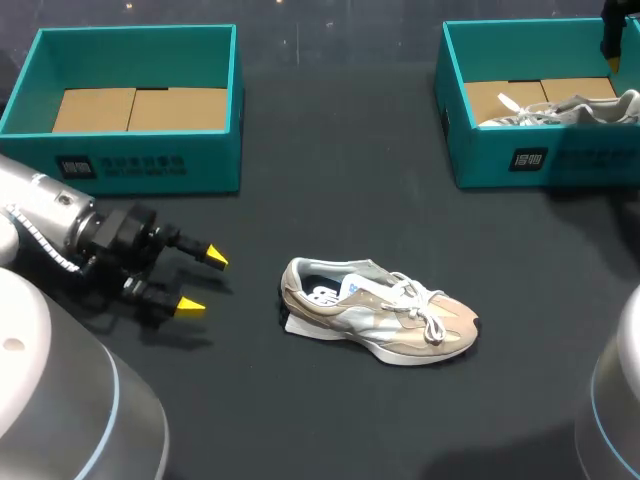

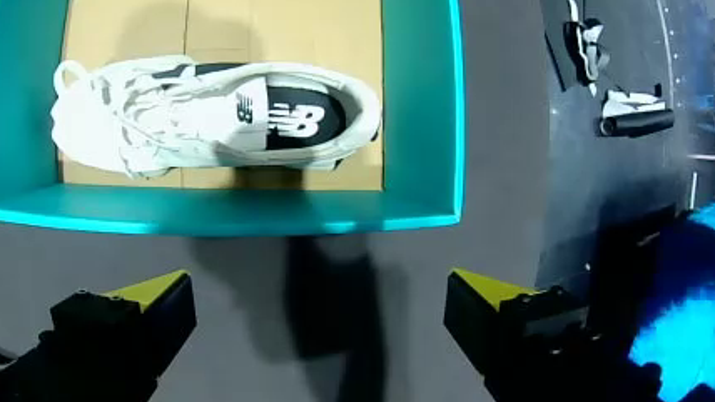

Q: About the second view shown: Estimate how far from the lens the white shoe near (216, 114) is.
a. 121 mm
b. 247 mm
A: b.
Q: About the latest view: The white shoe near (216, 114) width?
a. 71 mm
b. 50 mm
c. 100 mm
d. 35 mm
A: a.
